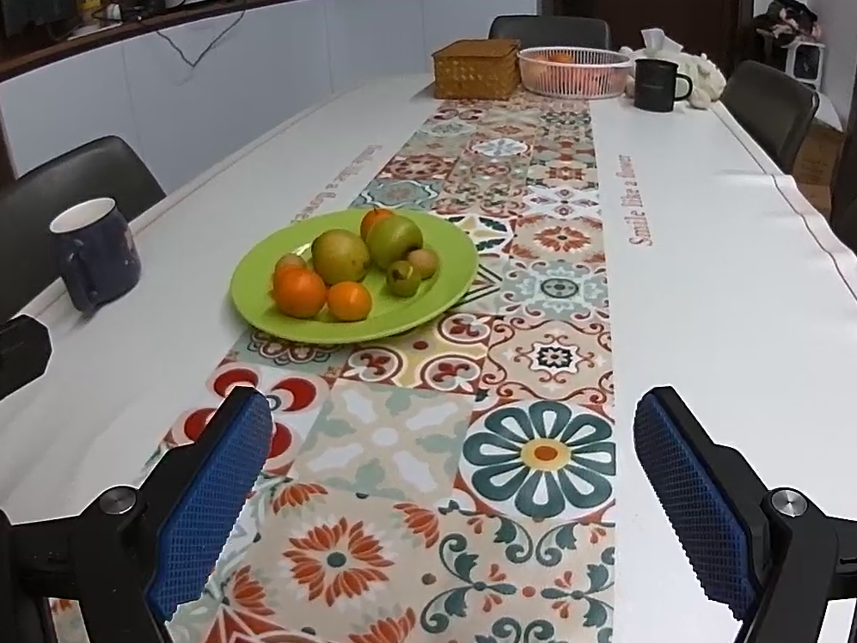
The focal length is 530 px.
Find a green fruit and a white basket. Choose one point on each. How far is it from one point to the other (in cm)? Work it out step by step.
Green fruit: pixel (338, 254), depth ≈ 43.9 cm
White basket: pixel (585, 71), depth ≈ 102.9 cm
Gap across the image ≈ 51.7 cm
Depth gap = 102.9 − 43.9 = 59.0 cm
Total distance = √(gap across the image² + depth gap²) = √(51.7² + 59.0²) = 78.4 cm
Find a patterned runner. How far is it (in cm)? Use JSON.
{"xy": [409, 596], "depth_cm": 21.8}
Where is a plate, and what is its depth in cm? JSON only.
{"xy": [390, 316], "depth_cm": 40.9}
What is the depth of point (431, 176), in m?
0.694
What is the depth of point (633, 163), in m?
0.714
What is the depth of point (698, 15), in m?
2.189
